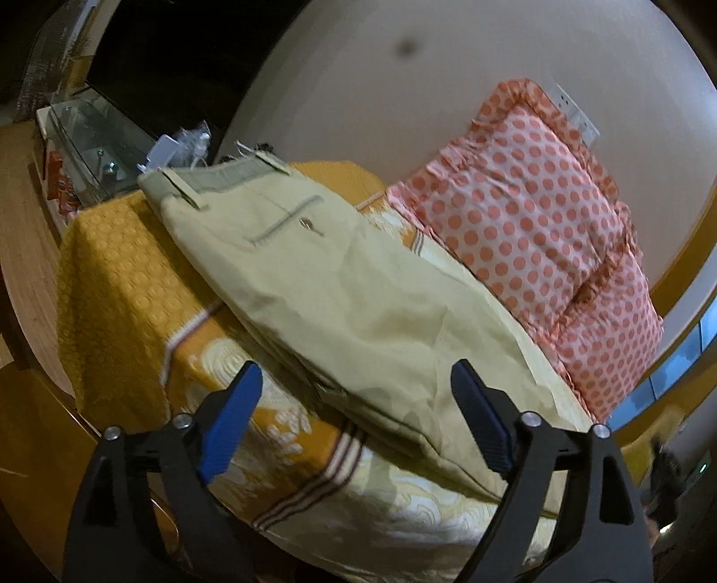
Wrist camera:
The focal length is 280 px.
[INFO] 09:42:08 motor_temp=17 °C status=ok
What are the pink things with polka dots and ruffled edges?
Pillows

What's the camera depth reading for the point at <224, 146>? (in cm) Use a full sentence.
From where the picture was taken, the point at <224, 146> is about 64.5 centimetres away.

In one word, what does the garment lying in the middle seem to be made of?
Fabric

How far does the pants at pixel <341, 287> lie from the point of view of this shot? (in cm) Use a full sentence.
The z-distance from the camera to the pants at pixel <341, 287> is 18.8 centimetres.

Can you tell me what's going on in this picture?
A two-fingered gripper is reaching toward a pair of khaki pants laid out on a patterned yellow and cream cover, with polka-dot pillows behind them.

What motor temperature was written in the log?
The log gives a motor temperature of 17 °C.

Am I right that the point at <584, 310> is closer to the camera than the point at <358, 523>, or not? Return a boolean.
False

